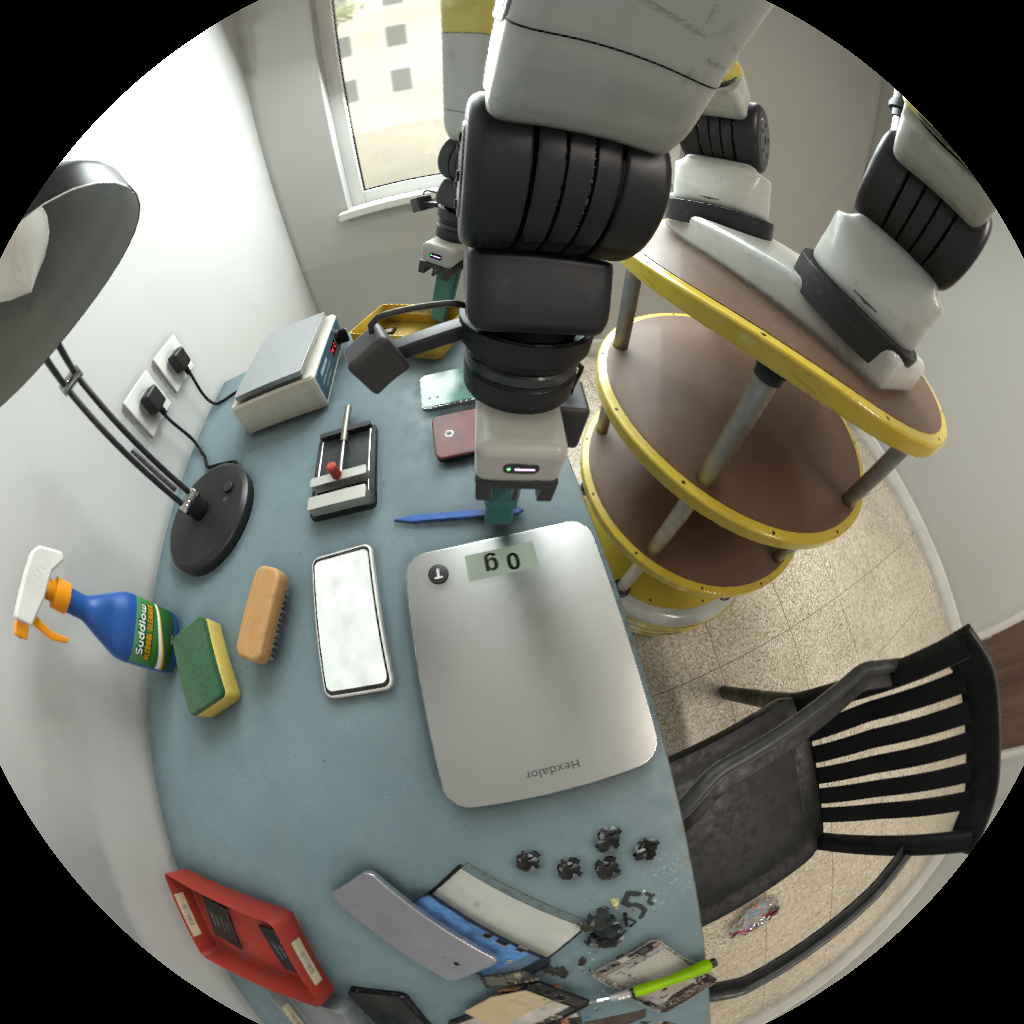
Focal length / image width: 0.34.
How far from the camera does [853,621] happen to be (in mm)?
853

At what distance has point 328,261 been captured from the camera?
906mm

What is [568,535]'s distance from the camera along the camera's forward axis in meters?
0.299

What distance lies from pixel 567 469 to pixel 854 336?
0.332 metres

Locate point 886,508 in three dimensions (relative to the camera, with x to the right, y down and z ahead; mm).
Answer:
(2076, -19, 1091)

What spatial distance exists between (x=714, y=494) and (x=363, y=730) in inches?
18.41

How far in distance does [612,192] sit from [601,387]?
17.40 inches

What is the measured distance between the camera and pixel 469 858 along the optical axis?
0.577 ft

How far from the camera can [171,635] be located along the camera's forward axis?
0.812ft

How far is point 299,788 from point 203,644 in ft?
0.563

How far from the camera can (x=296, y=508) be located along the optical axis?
1.136 feet

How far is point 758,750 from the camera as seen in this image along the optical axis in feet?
0.831

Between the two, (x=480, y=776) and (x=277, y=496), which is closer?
(x=480, y=776)

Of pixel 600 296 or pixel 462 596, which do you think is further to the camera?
pixel 462 596

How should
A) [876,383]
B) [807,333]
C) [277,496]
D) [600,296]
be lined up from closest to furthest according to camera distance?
[600,296], [876,383], [807,333], [277,496]

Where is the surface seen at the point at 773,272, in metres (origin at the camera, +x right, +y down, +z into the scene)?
(0.270, -0.248, 0.220)

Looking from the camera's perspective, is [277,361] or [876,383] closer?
[876,383]

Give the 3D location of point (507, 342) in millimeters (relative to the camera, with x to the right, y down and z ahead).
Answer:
(-2, -73, 137)

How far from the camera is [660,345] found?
55.6 cm

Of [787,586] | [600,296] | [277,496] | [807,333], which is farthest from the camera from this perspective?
[787,586]

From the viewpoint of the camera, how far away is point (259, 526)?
0.336 meters

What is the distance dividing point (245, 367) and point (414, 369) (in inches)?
21.55

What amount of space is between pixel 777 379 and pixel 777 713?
0.591m
